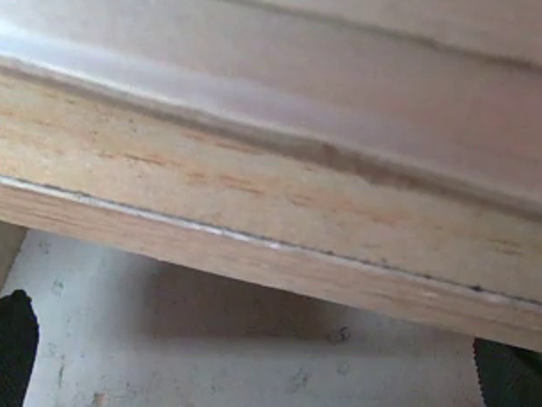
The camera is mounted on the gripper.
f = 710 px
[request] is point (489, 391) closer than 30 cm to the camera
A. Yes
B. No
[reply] A
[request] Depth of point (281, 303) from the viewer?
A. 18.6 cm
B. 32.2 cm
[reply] A
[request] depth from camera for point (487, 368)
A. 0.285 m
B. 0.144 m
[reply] B
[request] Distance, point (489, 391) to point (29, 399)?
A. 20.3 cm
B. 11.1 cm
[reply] B
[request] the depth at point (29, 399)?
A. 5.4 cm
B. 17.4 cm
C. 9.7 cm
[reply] B
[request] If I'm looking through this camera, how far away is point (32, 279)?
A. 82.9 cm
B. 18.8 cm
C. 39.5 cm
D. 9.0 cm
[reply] B
